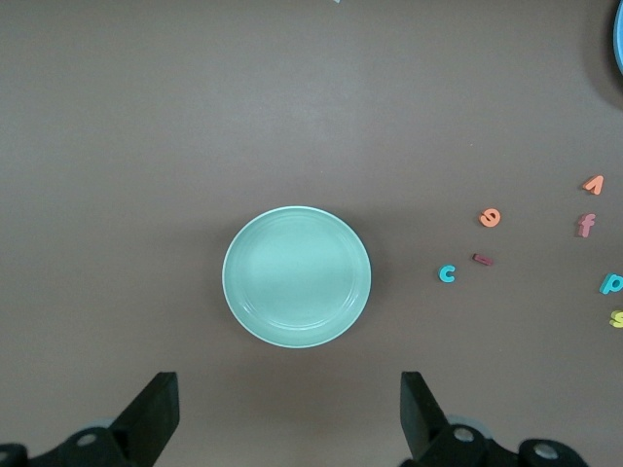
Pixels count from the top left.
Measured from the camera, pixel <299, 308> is 53.2 centimetres away.
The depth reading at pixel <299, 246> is 51.6 centimetres.
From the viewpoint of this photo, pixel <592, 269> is 53.7 centimetres away.
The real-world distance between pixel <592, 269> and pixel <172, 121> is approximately 61.6 centimetres.
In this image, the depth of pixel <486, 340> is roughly 55.4 centimetres.
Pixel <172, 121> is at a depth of 48.2 centimetres.
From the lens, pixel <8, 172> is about 48.9 centimetres away.
